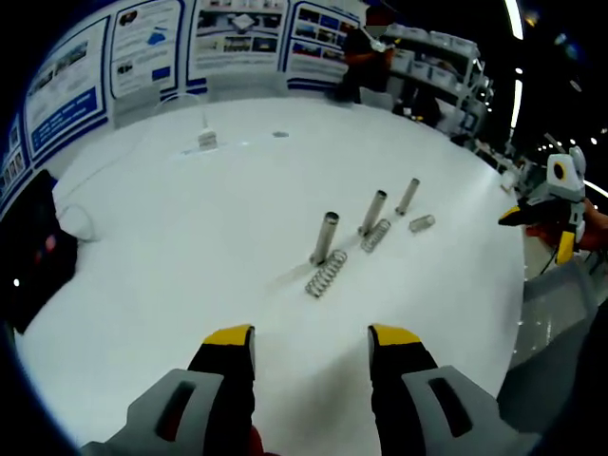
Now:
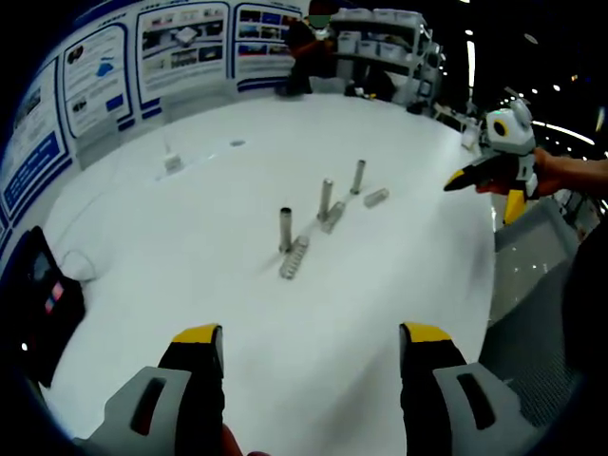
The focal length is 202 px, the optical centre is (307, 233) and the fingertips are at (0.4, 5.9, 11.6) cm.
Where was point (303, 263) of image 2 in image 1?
[335, 282]
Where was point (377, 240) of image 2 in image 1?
[418, 271]
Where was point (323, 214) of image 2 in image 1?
[366, 229]
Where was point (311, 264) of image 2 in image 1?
[344, 283]
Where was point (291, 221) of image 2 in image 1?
[334, 229]
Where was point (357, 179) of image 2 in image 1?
[407, 198]
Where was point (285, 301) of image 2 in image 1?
[309, 320]
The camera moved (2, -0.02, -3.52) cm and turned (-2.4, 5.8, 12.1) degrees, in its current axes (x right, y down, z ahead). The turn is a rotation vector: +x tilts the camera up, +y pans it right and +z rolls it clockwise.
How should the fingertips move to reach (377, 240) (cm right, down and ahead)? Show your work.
Same point in image 1: (418, 271)
Lens distortion: too large to triangulate
Estimated depth: about 24.9 cm
Right of the camera: about 9.0 cm
Down from the camera: about 1.0 cm
Offset = (right, down, depth) - fingertips = (9.0, 1.0, 24.9) - (0.4, 5.9, 11.6) = (8.6, -4.9, 13.3) cm
Between the fingers? no
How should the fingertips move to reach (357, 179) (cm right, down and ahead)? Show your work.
Same point in image 1: (407, 198)
Lens distortion: too large to triangulate
Estimated depth: about 29.8 cm
Right of the camera: about 7.8 cm
Down from the camera: about -8.4 cm
Offset = (right, down, depth) - fingertips = (7.8, -8.4, 29.8) - (0.4, 5.9, 11.6) = (7.4, -14.3, 18.2) cm
Between the fingers? no
